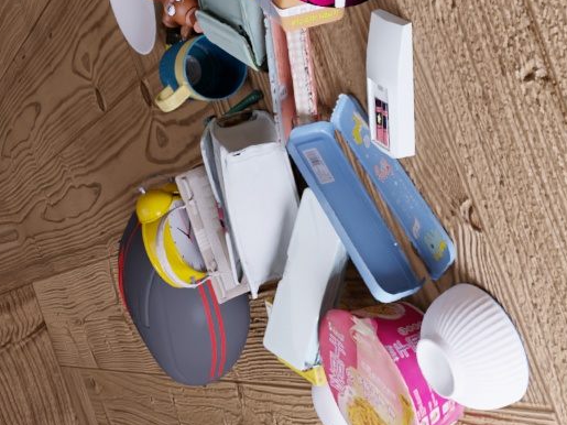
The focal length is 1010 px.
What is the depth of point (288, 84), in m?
1.066
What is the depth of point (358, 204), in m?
0.970
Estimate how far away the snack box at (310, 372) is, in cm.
122.5
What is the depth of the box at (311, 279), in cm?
111.9
